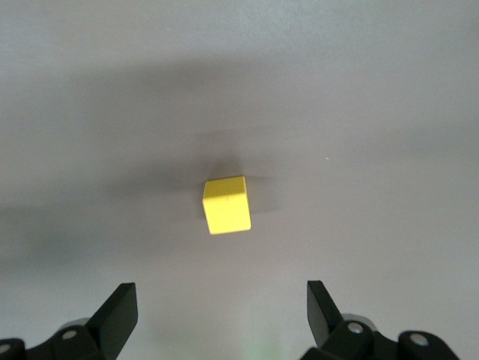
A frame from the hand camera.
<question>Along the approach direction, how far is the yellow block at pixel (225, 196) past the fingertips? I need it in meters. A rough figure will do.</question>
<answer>0.16</answer>
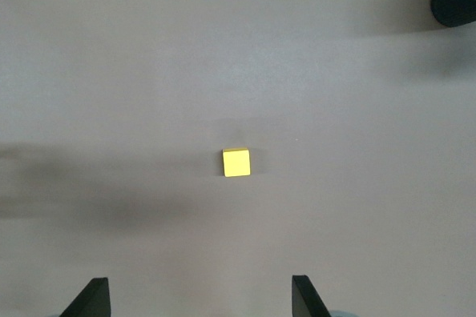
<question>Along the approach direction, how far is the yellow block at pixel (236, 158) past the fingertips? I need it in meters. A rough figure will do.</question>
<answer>0.44</answer>
